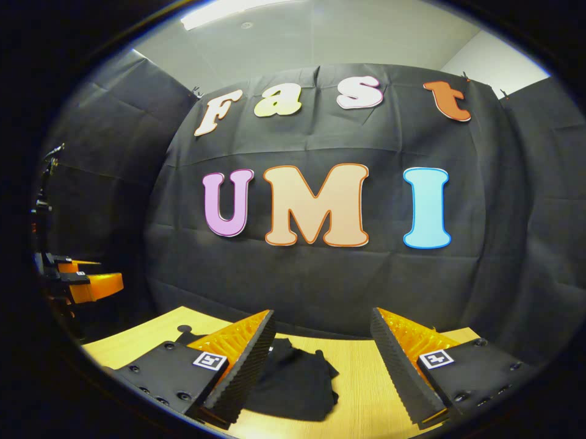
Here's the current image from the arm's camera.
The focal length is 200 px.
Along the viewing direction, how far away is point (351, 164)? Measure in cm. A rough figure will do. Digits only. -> 63
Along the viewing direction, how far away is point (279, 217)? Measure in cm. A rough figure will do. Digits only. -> 69
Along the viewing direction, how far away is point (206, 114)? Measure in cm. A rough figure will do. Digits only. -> 91
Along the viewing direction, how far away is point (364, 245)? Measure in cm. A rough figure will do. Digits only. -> 59
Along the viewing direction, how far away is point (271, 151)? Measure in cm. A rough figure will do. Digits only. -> 74
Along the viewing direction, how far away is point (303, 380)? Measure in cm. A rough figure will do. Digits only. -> 31
